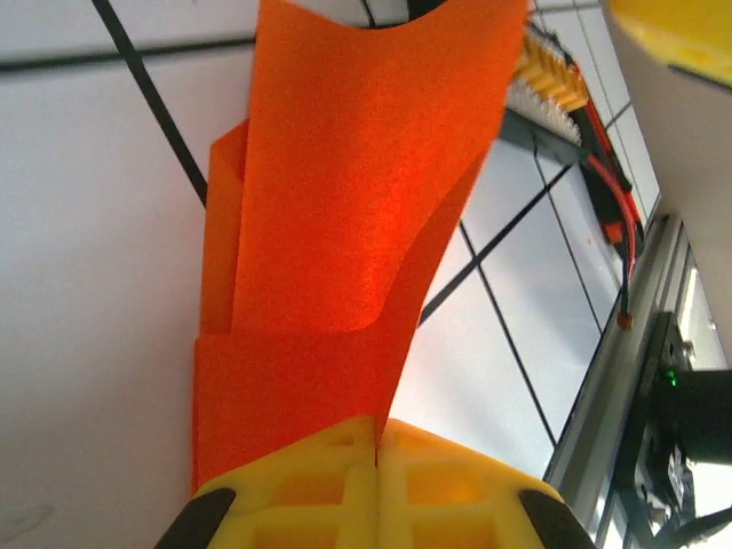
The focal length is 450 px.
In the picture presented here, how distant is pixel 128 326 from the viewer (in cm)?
9.3

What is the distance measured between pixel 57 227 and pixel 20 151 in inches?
0.61

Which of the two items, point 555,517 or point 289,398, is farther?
point 289,398

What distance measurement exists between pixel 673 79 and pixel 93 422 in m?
0.595

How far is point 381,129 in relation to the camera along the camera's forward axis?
146 mm

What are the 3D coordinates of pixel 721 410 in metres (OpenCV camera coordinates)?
(0.224, 0.083, 0.280)

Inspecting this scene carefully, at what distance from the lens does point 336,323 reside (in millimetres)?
128

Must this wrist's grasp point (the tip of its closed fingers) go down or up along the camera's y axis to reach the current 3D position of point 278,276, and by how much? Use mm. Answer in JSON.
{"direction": "up", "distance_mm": 34}

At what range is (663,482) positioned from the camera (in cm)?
27.6

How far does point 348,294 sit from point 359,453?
6.2 centimetres

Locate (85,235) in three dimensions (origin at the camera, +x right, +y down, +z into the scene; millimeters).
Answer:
(-56, -8, 90)

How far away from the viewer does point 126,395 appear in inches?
3.54

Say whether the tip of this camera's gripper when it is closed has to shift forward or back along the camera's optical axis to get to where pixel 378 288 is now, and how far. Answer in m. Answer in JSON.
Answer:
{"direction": "forward", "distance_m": 0.044}

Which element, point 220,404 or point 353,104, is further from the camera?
point 353,104

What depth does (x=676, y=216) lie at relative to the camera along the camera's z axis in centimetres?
53.4

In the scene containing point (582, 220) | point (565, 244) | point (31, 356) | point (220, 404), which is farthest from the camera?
point (582, 220)

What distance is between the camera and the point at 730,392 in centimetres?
28.3

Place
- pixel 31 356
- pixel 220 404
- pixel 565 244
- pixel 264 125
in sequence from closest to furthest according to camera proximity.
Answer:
pixel 31 356
pixel 220 404
pixel 264 125
pixel 565 244

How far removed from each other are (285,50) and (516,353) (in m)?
0.154

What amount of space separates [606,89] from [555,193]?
0.208 metres

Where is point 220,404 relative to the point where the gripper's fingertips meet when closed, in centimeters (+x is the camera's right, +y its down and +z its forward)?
(-3.4, -0.5, 0.9)

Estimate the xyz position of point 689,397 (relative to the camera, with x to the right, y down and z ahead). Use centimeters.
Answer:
(21.4, 7.9, 29.5)

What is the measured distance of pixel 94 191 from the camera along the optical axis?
9.3 cm

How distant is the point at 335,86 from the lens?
140 mm

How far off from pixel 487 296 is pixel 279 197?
0.354 ft

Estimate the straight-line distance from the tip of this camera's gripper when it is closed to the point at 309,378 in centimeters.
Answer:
3.0
